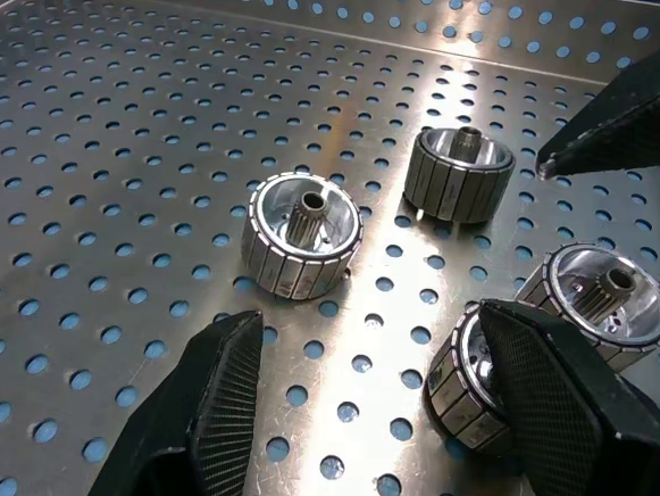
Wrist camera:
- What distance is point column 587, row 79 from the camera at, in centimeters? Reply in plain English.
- The camera is separated from point column 587, row 79 by 25.8 centimeters.
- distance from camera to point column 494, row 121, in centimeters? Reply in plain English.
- The camera sees point column 494, row 121 at a depth of 22.9 centimeters.
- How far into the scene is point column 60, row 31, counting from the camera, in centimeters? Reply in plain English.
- Measured from the camera, point column 60, row 31 is 25.8 centimeters away.
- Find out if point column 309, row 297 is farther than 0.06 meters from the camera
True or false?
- True.
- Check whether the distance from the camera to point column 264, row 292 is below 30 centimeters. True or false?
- True.
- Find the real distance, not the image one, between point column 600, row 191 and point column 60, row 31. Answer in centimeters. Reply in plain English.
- The distance of point column 600, row 191 from point column 60, row 31 is about 30.0 centimeters.
